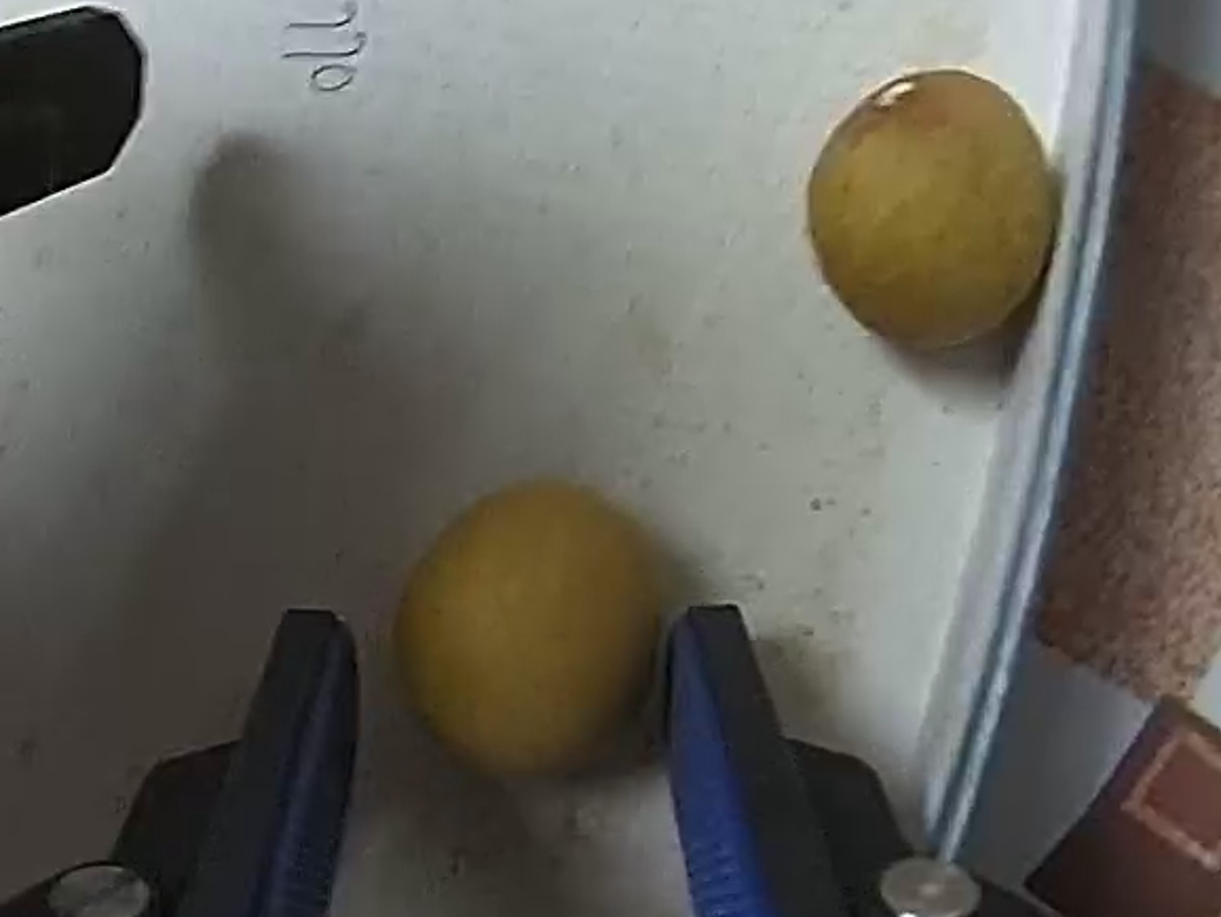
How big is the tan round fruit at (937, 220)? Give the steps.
Physical size ≈ 2.5 cm
Edge pixels: (874, 94), (992, 330)
Size in the image = √((992 - 874)² + (330 - 94)²) = 264 px
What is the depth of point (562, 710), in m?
0.110
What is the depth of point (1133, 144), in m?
0.133
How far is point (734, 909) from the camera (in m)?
0.081
